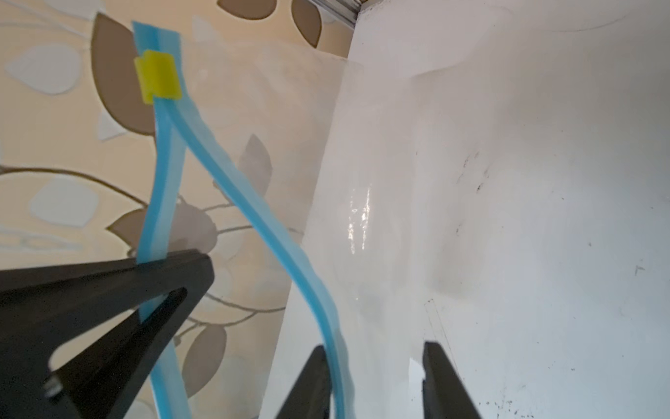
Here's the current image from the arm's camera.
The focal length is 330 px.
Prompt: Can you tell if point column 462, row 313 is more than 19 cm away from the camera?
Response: Yes.

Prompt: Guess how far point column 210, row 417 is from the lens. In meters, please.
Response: Around 0.607 m.

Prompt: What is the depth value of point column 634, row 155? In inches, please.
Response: Around 7.5 in.

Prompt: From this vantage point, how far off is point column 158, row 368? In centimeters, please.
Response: Around 16.2 cm.

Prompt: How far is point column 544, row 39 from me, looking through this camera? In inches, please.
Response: Around 9.9 in.

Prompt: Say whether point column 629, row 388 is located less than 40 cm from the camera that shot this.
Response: Yes.

